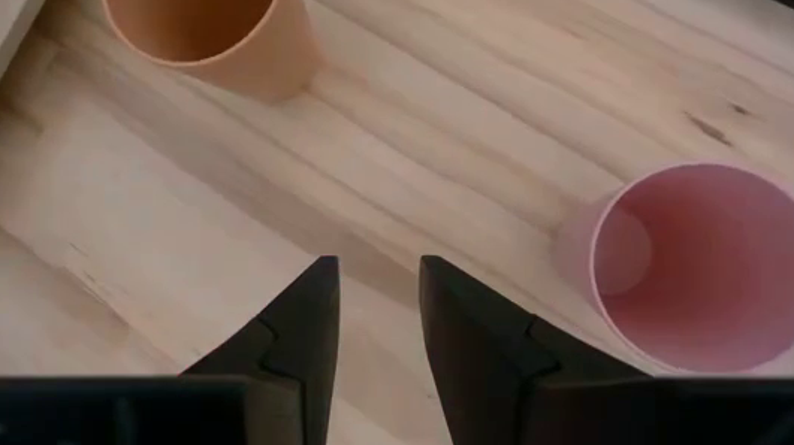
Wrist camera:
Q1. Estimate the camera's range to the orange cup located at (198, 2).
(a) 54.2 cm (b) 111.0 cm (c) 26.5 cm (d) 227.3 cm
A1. c

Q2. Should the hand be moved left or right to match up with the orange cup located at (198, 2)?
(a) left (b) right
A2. a

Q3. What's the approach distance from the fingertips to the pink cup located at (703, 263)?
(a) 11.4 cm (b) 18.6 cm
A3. a

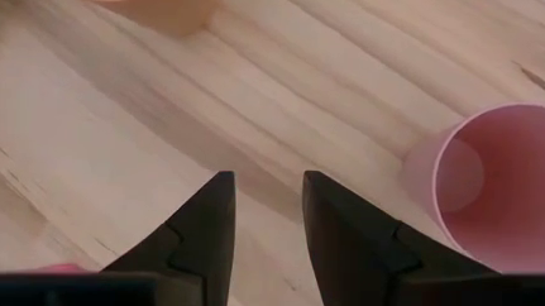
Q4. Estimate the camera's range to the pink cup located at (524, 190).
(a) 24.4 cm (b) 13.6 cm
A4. a

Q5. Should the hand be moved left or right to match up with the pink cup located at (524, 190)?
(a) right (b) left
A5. a

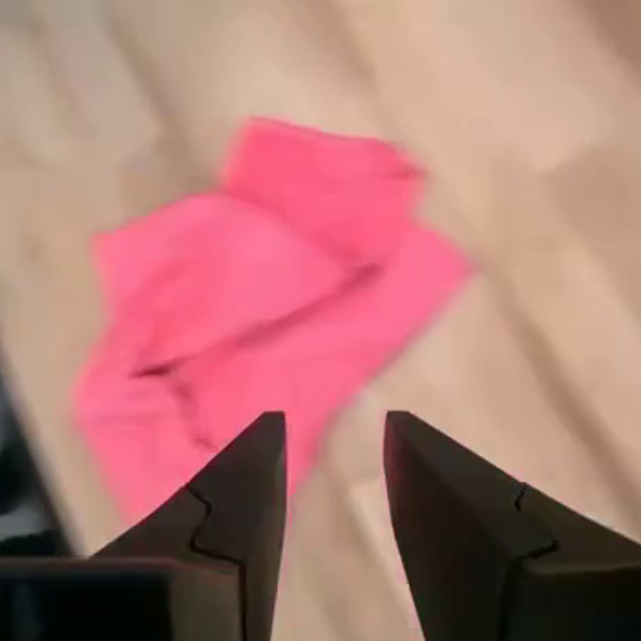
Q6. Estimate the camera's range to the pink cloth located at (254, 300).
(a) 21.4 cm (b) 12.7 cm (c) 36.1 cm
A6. c

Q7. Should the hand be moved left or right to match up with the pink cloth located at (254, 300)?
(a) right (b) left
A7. b

